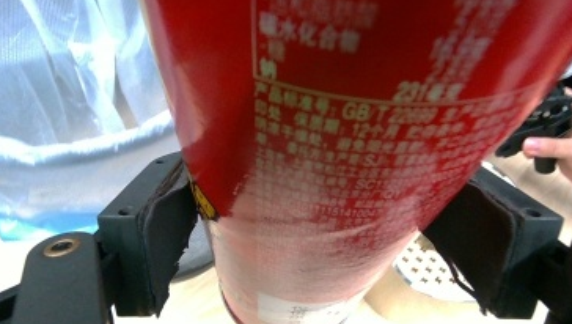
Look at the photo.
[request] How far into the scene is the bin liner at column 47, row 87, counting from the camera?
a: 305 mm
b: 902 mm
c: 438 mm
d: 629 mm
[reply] a
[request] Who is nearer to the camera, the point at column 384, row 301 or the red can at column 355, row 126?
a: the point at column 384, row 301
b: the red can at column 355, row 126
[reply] b
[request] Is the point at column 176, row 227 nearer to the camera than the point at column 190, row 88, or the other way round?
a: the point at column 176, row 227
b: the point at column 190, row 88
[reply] b
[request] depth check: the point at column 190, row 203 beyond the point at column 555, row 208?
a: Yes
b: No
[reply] b
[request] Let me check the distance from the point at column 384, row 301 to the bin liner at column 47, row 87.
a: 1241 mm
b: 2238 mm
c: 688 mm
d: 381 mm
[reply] d
